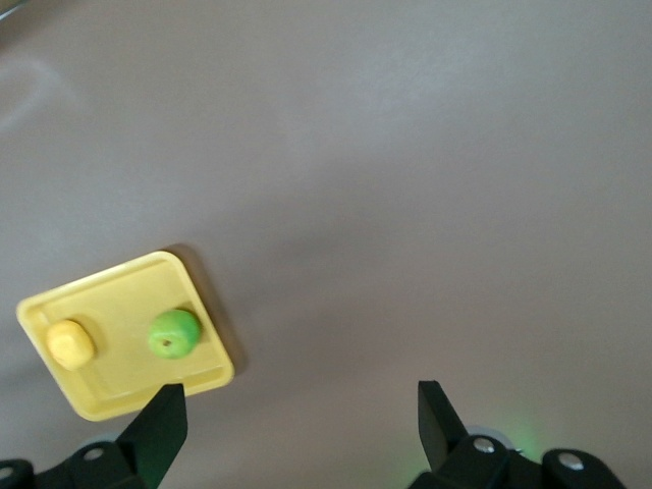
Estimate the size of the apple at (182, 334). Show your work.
True size ≈ 7.8 cm
Edges: (149, 334), (200, 334)
Size in pixels = 200 − 149 = 51 px
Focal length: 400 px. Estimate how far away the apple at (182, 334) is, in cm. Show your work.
Distance from the camera = focal length × true size / size in pixels = 400 × 7.8 / 51 = 61.2 cm
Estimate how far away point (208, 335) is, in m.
0.696
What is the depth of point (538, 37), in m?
0.526
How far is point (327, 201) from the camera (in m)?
0.615
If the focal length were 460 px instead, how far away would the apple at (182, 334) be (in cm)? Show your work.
Distance from the camera = focal length × true size / size in pixels = 460 × 7.8 / 51 = 70.4 cm
